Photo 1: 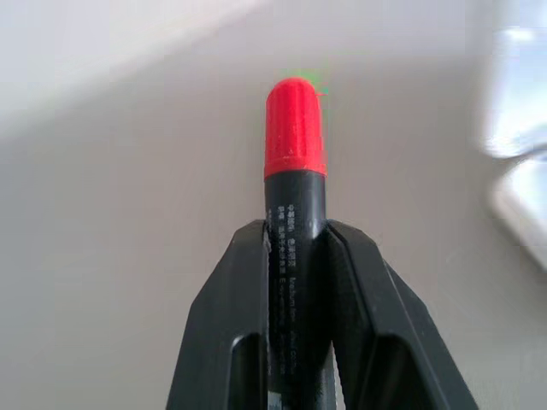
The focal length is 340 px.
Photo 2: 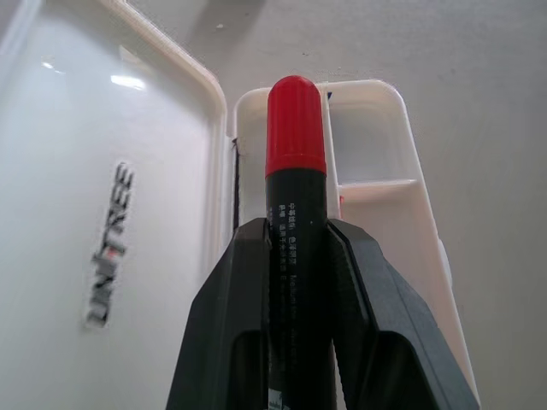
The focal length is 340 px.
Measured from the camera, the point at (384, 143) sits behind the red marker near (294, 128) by 3.3 in.
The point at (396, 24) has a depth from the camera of 9.0 in.
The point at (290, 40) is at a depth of 9.3 in.
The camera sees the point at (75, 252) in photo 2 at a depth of 4.3 in.
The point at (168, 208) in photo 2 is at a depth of 5.6 in.
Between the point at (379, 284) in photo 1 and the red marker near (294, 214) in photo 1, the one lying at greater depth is the red marker near (294, 214) in photo 1.
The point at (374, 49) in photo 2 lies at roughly 8.7 in from the camera.
